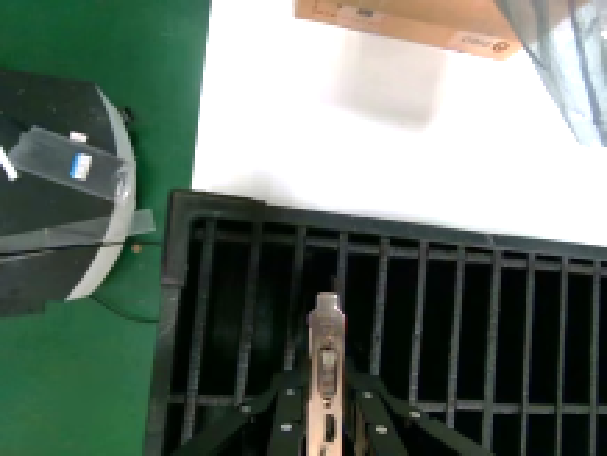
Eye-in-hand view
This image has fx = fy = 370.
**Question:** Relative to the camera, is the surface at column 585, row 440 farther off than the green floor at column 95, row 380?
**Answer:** No.

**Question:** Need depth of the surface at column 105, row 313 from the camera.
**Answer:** Around 41 in.

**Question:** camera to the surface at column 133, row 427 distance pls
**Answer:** 40 in.

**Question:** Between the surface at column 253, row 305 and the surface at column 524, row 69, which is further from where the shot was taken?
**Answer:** The surface at column 524, row 69 is more distant.

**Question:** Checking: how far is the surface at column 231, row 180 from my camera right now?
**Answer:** Somewhere near 17 in.

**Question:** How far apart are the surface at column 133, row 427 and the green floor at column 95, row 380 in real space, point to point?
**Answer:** 7 in

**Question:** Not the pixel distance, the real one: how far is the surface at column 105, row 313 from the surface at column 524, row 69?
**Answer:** 44 in or so.

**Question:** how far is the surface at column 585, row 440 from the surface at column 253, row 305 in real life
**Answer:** I get 14 in.

